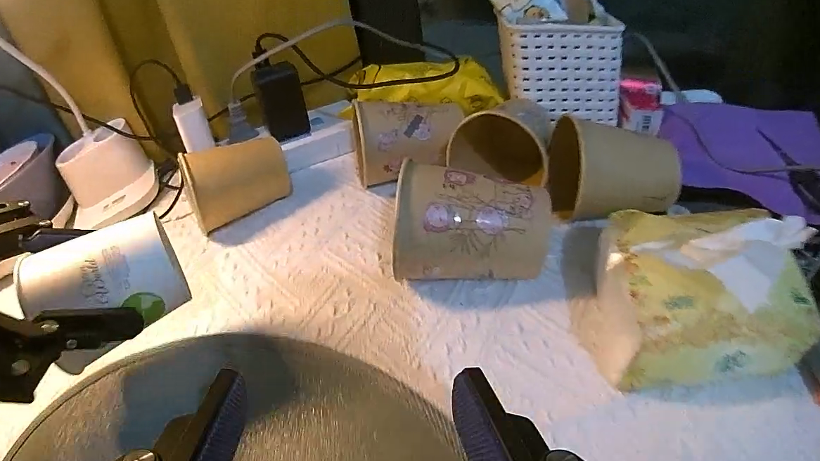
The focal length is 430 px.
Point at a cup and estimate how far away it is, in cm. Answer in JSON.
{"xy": [458, 223], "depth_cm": 21.6}
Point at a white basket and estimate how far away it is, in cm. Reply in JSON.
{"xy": [564, 67], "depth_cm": 28.5}
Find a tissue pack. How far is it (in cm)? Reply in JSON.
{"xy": [700, 299], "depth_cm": 14.3}
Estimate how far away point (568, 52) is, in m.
0.276
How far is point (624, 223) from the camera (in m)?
0.202
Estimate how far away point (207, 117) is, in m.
0.394
